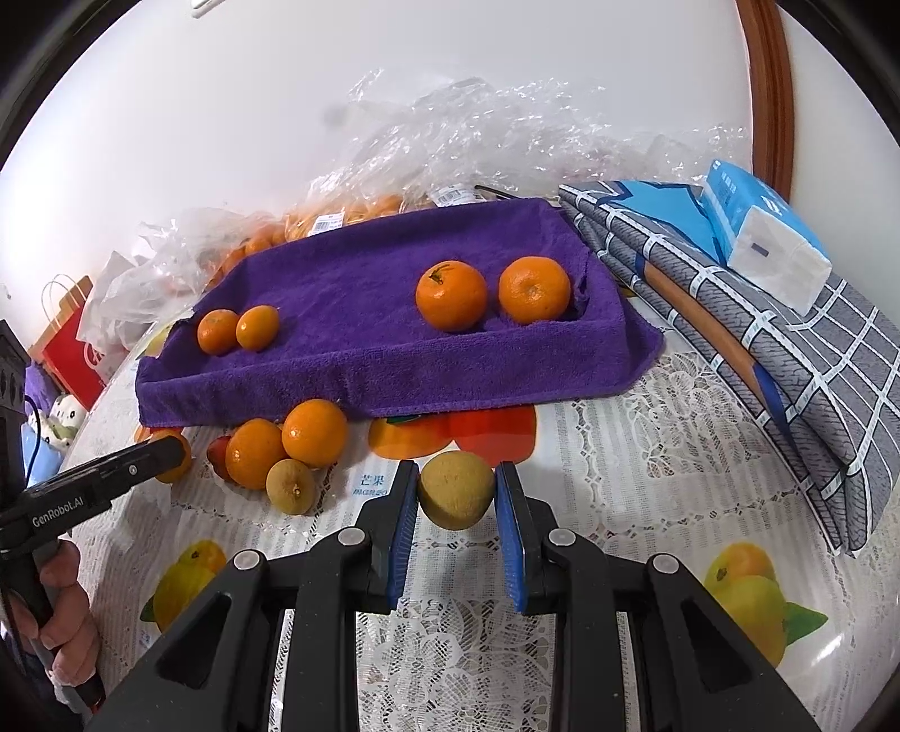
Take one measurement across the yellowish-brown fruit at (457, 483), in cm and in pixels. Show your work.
Physical size: about 2.6 cm
Edge pixels: (457, 450), (457, 530)
Size in pixels = 530 - 450 = 80 px
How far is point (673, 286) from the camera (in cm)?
17.1
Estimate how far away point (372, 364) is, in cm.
15.7
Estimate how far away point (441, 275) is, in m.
0.190
